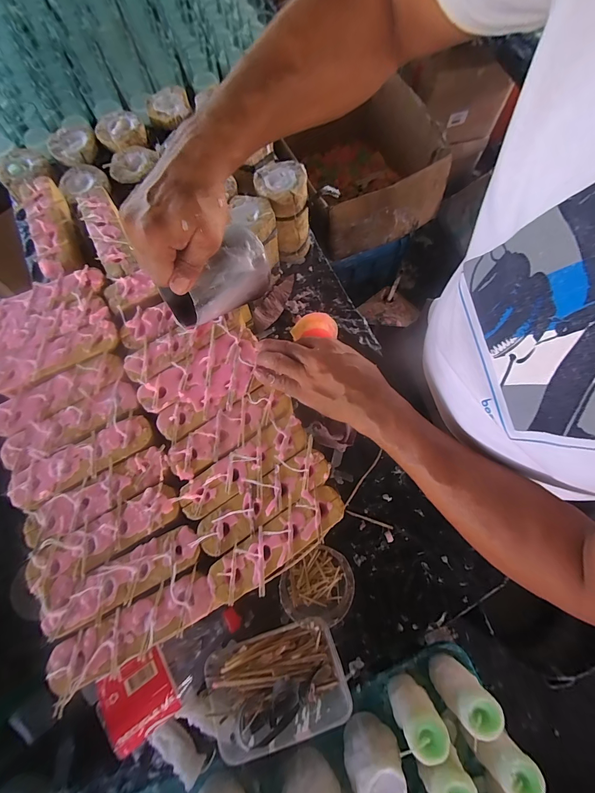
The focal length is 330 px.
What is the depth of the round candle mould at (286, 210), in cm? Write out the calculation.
Edges: (278, 161), (287, 263)
Real size ≈ 20.5 cm
Apparent size = √((287 - 278)² + (263 - 161)²) = 102 px
Distance = focal length · real size / apparent size = 330 · 20.5 / 102 = 66.3 cm
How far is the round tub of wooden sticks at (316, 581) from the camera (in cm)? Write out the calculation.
Edges: (329, 546), (329, 627)
Real size ≈ 12.0 cm
Apparent size = 627 - 546 = 81 px
Distance = focal length · real size / apparent size = 330 · 12.0 / 81 = 48.9 cm
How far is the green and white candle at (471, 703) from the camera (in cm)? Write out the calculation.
Edges: (430, 657), (499, 736)
Real size ≈ 14.6 cm
Apparent size = √((499 - 430)² + (736 - 657)²) = 105 px
Distance = focal length · real size / apparent size = 330 · 14.6 / 105 = 45.9 cm
